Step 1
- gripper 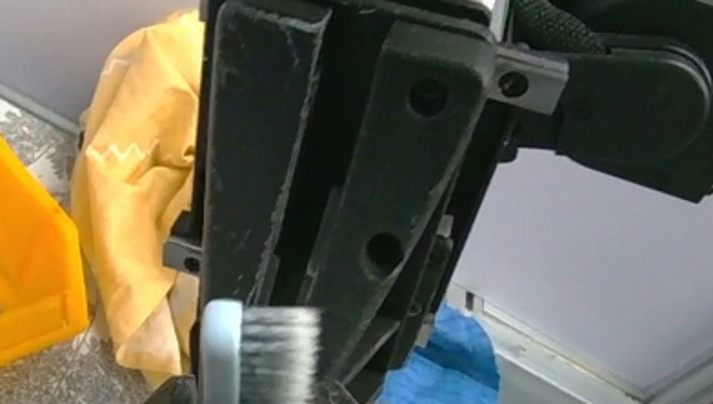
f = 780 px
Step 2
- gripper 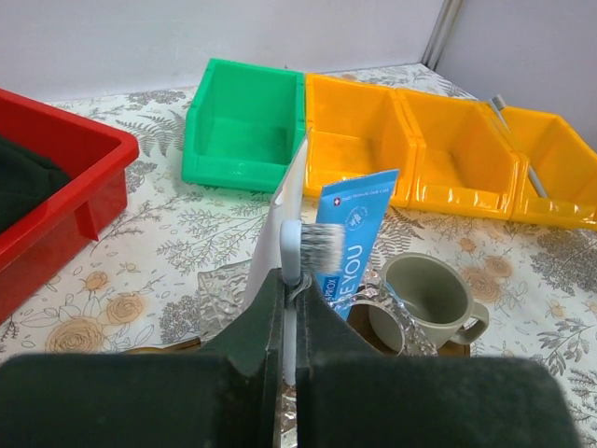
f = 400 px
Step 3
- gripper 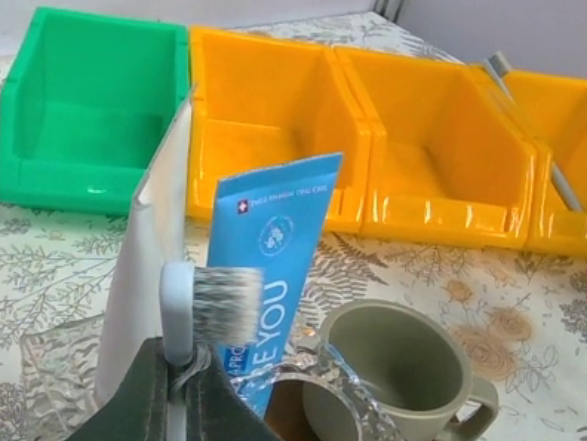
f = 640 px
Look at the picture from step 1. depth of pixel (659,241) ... 69.3 cm
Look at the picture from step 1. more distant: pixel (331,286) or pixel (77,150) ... pixel (77,150)
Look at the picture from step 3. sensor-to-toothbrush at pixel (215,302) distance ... 12.6 cm
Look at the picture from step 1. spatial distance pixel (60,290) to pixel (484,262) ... 40.5 cm
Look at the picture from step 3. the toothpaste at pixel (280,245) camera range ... 19.6 cm
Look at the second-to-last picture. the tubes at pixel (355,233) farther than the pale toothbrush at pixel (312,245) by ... 7.4 cm
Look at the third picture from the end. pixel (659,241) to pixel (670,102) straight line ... 50.0 cm
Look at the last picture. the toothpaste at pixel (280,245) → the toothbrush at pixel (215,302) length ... 7.2 cm
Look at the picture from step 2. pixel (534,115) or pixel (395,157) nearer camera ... pixel (395,157)
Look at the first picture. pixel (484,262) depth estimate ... 73.0 cm
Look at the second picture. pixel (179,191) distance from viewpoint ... 43.1 cm
